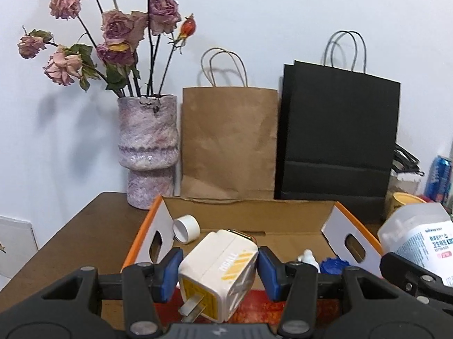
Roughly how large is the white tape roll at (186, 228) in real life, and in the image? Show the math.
Actual span ≈ 4.5 cm
Opposite edges: (181, 216), (190, 242)
Apparent span = sqrt((190 - 181)^2 + (242 - 216)^2) = 28 px
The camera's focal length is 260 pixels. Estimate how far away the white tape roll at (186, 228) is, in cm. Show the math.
Distance from the camera = focal length * actual span / apparent span = 260 * 4.5 / 28 = 41.8 cm
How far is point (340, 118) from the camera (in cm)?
46.5
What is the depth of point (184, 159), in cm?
57.7
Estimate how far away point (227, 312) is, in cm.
13.1
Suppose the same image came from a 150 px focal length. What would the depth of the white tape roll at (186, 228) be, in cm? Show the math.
Distance from the camera = focal length * actual span / apparent span = 150 * 4.5 / 28 = 24.1 cm
